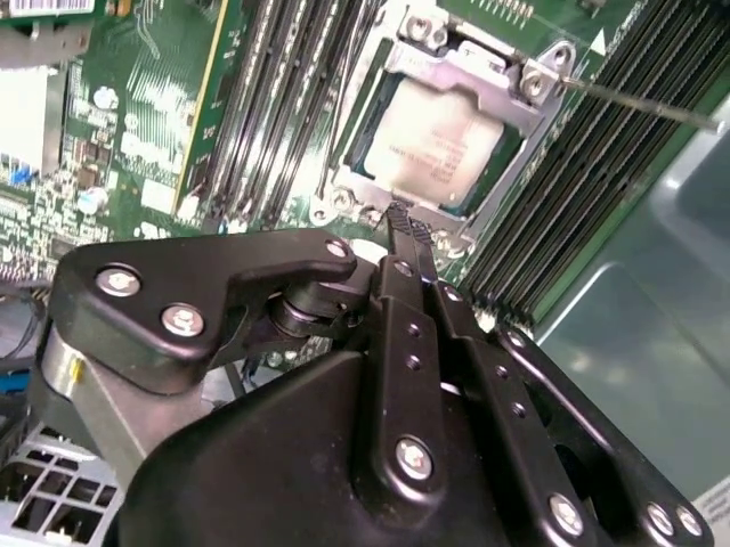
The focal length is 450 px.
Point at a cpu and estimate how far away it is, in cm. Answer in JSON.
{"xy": [440, 136], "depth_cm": 16.8}
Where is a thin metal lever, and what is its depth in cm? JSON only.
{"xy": [643, 106], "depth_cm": 12.2}
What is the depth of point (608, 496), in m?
0.09
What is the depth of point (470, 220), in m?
0.19
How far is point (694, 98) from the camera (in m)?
0.16
